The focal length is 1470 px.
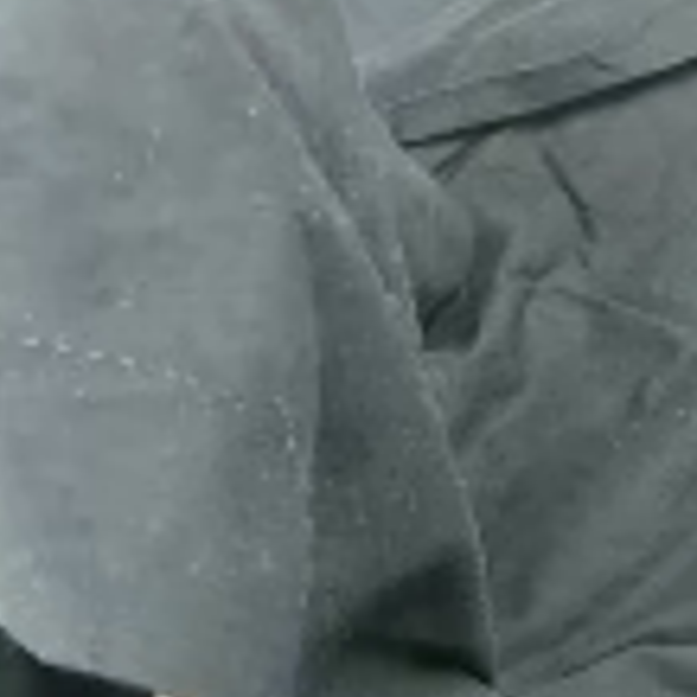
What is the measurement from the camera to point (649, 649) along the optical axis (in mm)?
307

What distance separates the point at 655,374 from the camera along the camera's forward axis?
374 mm

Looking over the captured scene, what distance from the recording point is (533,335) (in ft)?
1.30

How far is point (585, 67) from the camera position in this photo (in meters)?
0.44

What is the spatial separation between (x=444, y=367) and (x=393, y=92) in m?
0.11

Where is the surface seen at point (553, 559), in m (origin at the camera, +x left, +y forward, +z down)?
(-0.047, 0.337, 0.048)

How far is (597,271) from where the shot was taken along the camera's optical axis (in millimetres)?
407

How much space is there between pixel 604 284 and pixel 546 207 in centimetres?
3.4

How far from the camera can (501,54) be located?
1.473 ft

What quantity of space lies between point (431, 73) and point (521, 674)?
209 mm

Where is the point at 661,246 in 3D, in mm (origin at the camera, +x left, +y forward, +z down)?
(-82, 405, -26)

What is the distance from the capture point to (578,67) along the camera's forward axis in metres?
0.44

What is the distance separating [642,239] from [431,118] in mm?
77

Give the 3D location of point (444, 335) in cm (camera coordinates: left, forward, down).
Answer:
(-2.5, 40.3, -0.3)

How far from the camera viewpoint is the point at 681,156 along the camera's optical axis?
419mm

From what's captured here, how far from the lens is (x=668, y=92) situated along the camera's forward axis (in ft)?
1.41
